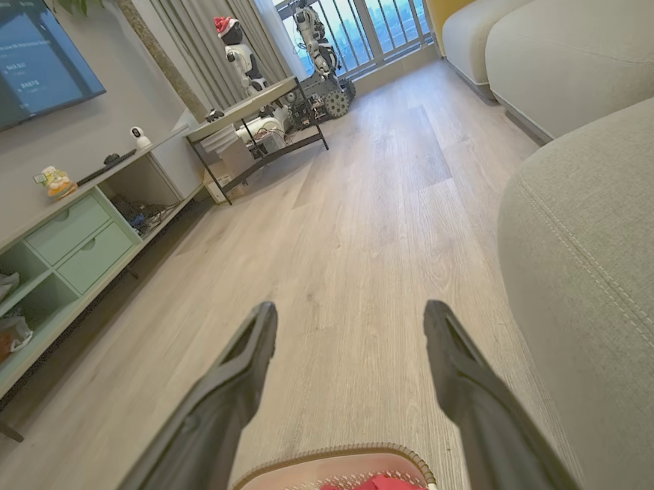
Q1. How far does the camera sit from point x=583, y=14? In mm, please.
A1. I'd say 867 mm.

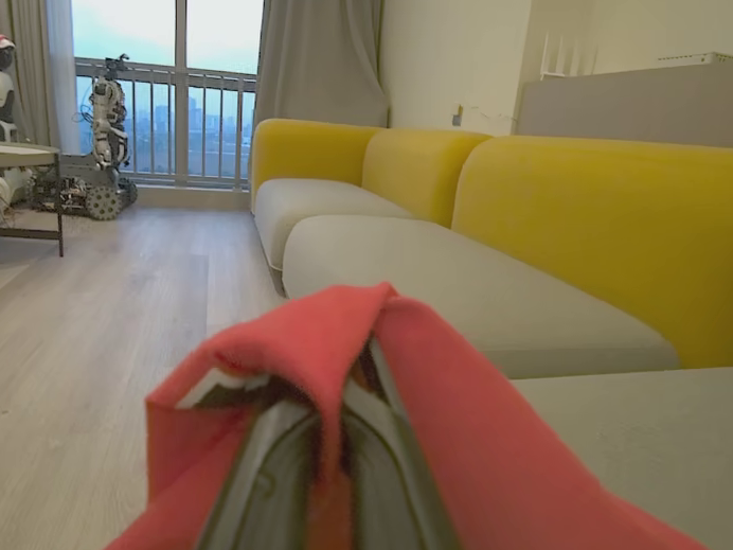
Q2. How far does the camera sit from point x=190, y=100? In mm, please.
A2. I'd say 3733 mm.

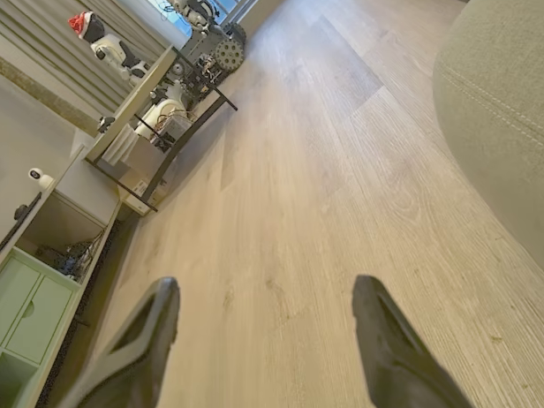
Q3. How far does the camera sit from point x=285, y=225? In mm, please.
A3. I'd say 1220 mm.

